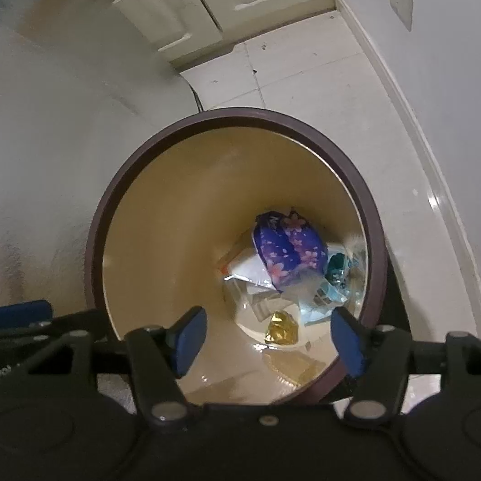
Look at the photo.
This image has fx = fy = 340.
1. Held at the same distance in front of a wrist camera, which would block less of the view, the gold foil wrapper near (283,328) or the purple flowered wrapper near (288,243)?
The gold foil wrapper.
2. If a camera's view just spans the gold foil wrapper near (283,328), would the purple flowered wrapper near (288,243) at that same distance fit inside it too?
No.
